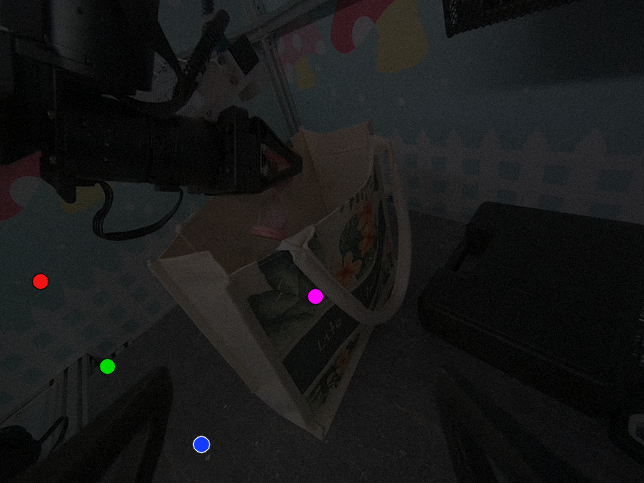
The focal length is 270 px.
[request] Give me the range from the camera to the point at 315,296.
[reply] Approximately 0.276 m
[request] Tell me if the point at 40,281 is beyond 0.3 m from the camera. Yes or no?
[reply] Yes
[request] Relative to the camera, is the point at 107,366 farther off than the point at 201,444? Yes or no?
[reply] Yes
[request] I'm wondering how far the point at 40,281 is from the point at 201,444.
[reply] Approximately 0.455 m
